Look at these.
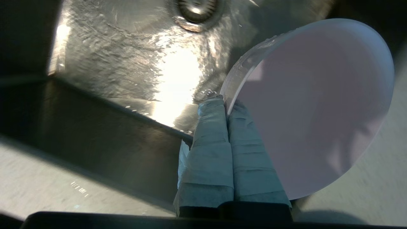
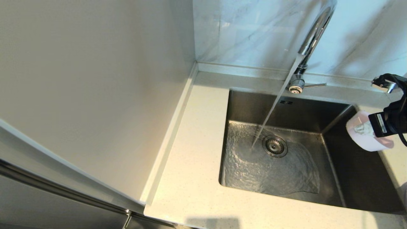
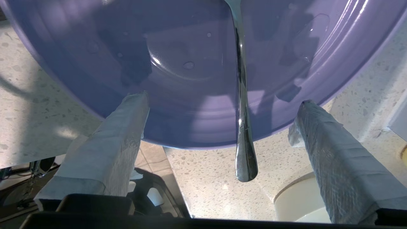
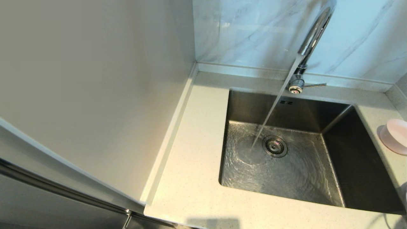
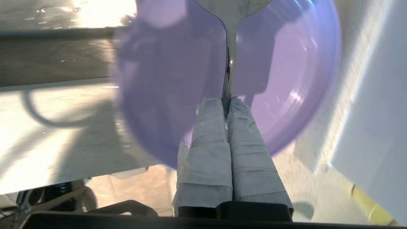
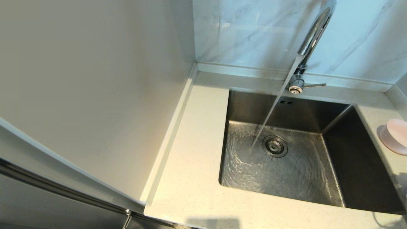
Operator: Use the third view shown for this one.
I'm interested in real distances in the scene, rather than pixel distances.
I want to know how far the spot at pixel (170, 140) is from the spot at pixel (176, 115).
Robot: Around 1.8 centimetres
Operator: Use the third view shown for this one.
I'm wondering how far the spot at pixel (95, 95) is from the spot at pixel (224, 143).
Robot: Around 9.3 centimetres
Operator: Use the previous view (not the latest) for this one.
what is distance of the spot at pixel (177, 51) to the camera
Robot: Around 16.7 centimetres
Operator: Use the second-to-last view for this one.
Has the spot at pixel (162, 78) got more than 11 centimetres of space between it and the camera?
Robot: Yes
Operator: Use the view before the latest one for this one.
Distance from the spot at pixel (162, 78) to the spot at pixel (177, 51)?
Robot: Around 2.5 centimetres
